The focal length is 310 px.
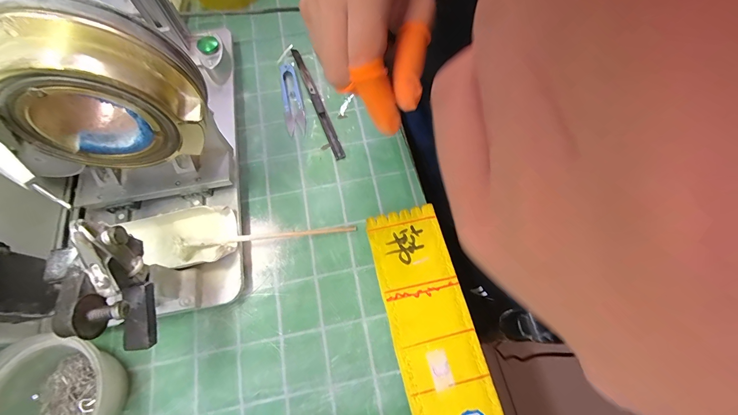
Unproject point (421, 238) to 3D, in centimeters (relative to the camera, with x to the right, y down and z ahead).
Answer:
(4.9, 2.9, 29.4)

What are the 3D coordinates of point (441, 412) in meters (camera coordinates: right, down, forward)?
(0.055, 0.157, 0.240)

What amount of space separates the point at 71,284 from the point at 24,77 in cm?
11.0

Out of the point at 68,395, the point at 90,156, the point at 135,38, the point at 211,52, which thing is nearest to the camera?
the point at 135,38

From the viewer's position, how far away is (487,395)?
24.4 centimetres

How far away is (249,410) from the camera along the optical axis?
263 millimetres

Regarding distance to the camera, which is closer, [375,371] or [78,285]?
[78,285]

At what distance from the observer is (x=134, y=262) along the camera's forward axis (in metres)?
0.198

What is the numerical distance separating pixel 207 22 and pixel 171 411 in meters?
0.475

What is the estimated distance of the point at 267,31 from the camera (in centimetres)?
43.1

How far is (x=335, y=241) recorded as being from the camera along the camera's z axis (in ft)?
1.044

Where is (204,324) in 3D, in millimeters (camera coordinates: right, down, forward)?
(-152, 108, 290)

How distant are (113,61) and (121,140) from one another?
0.064 m

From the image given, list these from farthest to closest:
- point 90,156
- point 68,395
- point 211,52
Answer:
point 211,52 → point 68,395 → point 90,156

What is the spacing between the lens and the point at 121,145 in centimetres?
22.0

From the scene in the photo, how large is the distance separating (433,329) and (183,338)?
225mm

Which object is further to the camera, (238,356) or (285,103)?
(285,103)

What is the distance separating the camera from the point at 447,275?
0.281 meters

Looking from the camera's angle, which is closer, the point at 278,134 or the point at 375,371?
the point at 375,371

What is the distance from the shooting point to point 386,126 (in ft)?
0.700

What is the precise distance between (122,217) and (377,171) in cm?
25.7

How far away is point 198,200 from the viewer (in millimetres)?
308

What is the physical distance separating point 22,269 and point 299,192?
21.7cm
